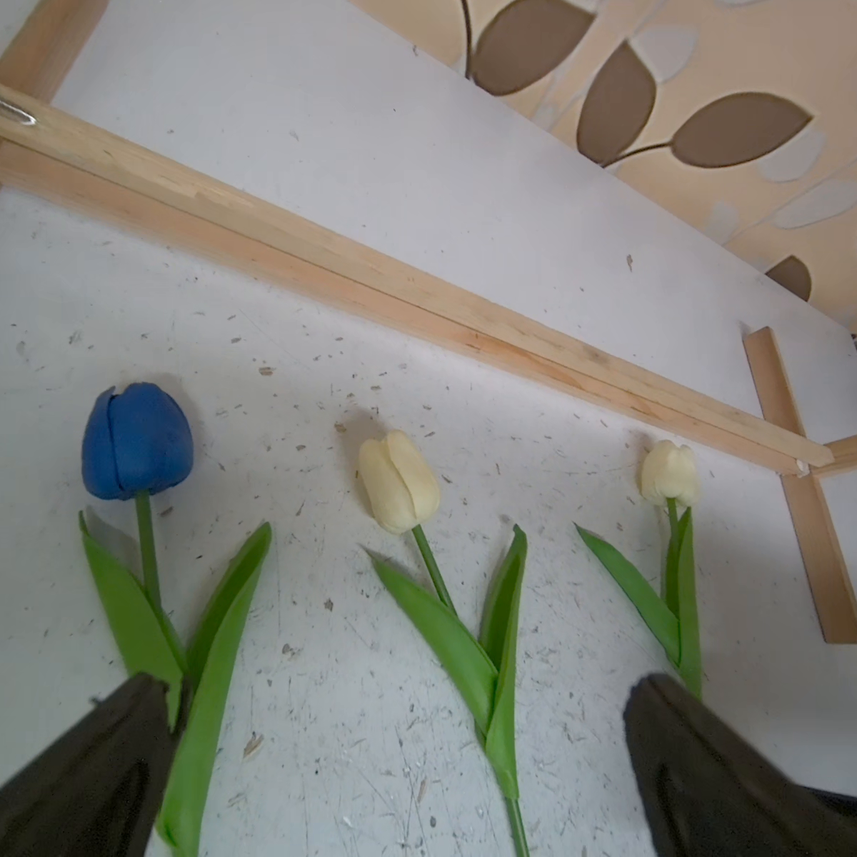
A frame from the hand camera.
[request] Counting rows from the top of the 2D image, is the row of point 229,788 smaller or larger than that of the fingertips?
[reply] The row number is larger for point 229,788.
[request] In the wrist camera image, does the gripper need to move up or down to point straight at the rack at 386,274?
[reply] Go up.
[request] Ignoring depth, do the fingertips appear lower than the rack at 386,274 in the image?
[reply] Yes.
